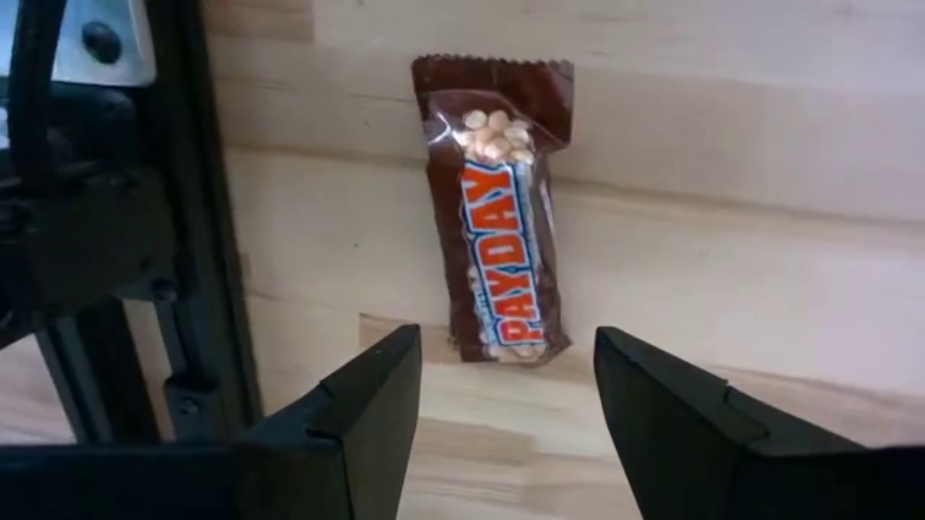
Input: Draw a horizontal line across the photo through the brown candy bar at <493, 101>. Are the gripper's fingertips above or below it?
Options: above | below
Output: below
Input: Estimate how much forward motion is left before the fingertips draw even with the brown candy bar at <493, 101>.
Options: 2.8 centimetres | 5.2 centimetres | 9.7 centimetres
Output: 2.8 centimetres
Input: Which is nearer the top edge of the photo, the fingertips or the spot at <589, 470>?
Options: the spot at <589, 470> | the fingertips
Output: the fingertips
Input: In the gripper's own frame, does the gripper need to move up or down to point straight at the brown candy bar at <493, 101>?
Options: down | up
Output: up
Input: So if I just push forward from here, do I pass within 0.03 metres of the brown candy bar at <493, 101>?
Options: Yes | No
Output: No
